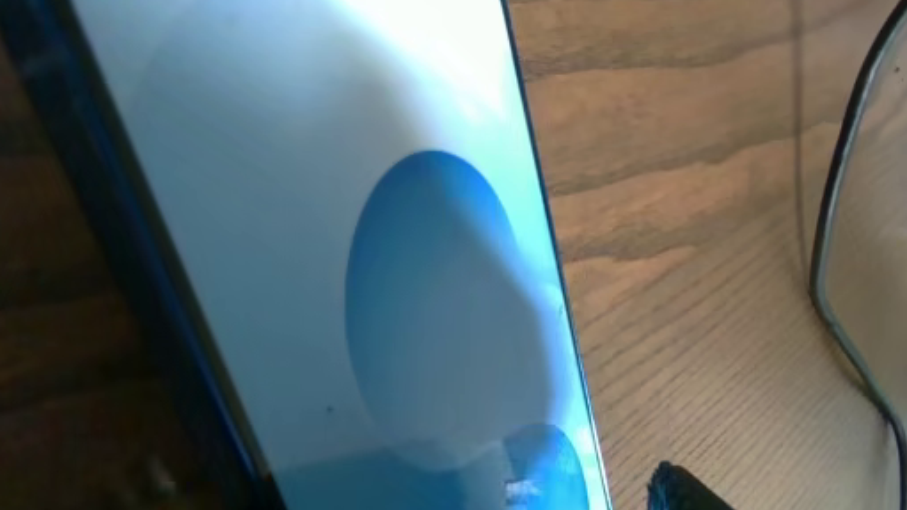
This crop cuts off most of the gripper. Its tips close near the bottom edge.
[request] Next target the phone seen at x=283, y=109: what gripper-frame move gets the fingertips there?
[reply] Left by 2.8 centimeters, up by 6.0 centimeters, forward by 0.7 centimeters
